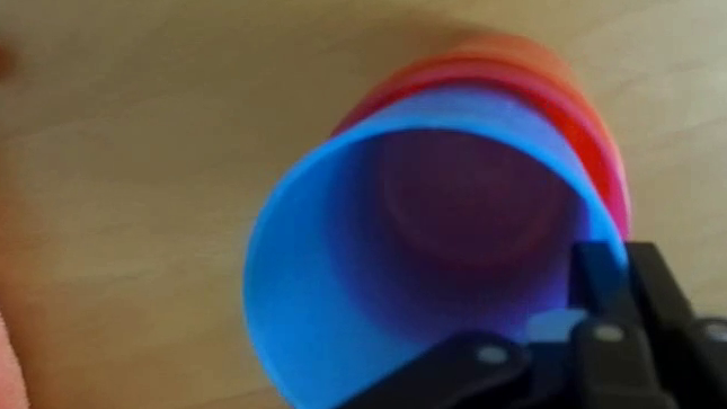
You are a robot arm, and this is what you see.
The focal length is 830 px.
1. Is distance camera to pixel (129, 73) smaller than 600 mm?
yes
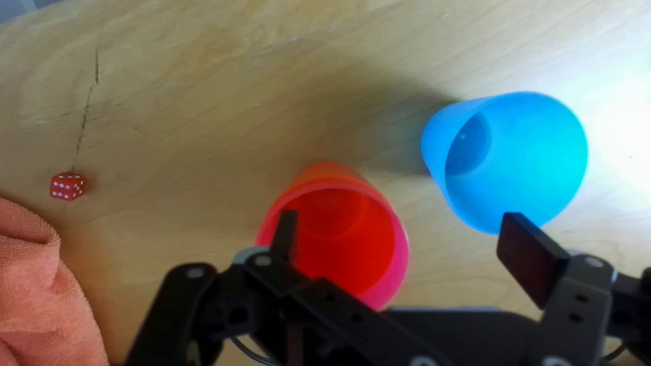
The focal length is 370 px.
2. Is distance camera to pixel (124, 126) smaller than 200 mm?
no
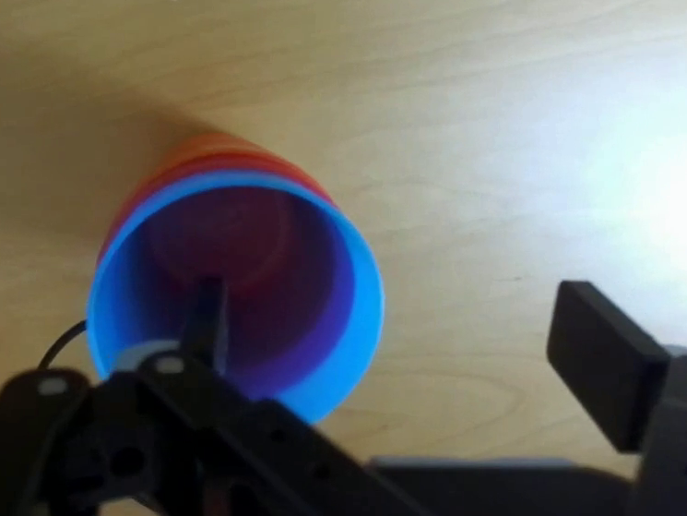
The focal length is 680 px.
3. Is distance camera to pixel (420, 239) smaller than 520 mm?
yes
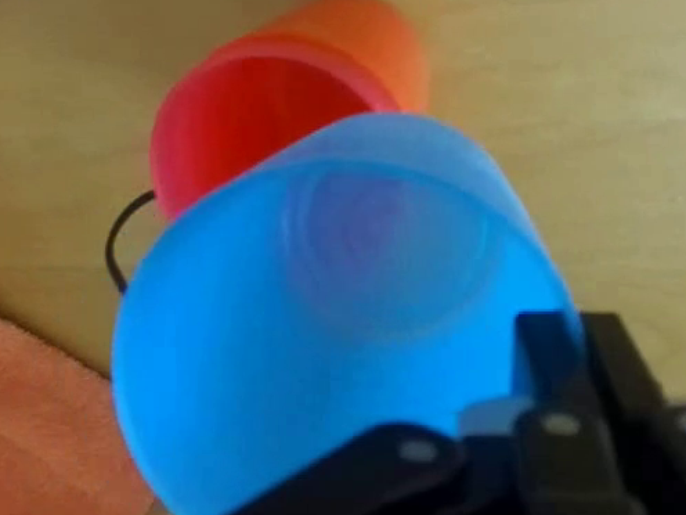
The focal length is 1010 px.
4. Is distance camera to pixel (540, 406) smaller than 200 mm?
yes
